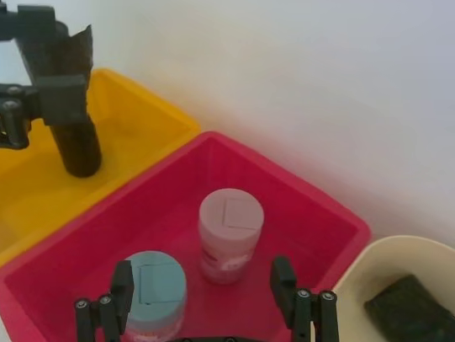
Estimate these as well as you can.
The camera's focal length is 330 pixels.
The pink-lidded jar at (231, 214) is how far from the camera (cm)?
~25.7cm
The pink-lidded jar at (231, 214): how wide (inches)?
~1.8in
